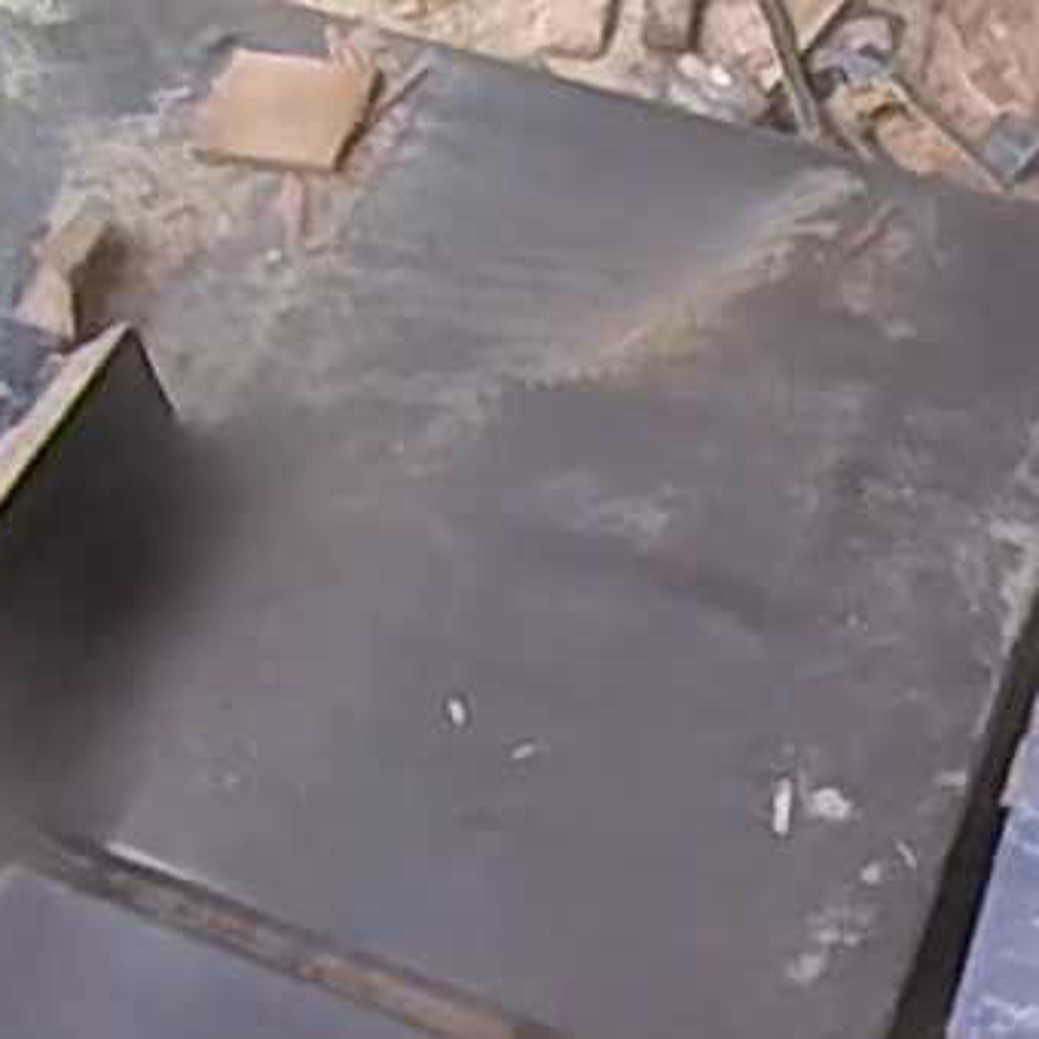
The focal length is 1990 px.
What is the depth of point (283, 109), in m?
0.84
